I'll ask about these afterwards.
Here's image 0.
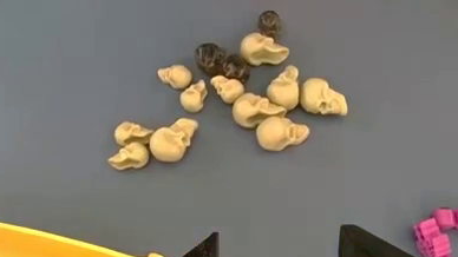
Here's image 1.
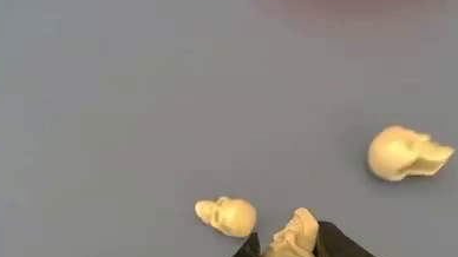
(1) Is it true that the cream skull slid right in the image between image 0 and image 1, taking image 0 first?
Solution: yes
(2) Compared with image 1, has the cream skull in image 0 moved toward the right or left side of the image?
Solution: left
